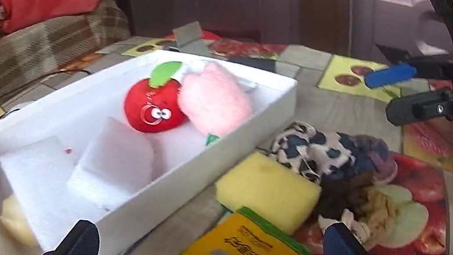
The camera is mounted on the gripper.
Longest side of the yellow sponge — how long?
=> It's 6.1 cm long.
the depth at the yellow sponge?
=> About 17.3 cm.
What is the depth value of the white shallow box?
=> 33.8 cm.
